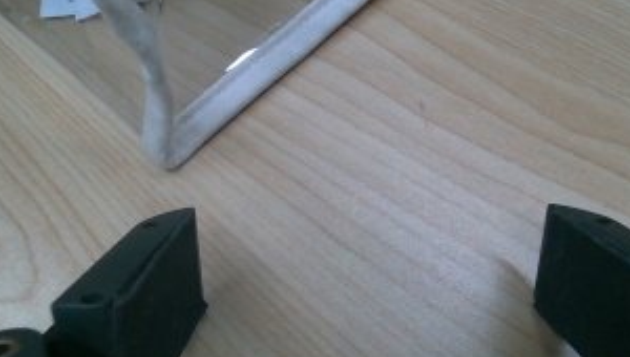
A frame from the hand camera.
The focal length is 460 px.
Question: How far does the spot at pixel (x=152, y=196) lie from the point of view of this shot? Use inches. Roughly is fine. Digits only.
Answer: 5

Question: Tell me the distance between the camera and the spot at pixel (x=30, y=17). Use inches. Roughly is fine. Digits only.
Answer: 6

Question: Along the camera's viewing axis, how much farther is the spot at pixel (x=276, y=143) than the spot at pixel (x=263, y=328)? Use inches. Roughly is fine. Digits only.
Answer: 1

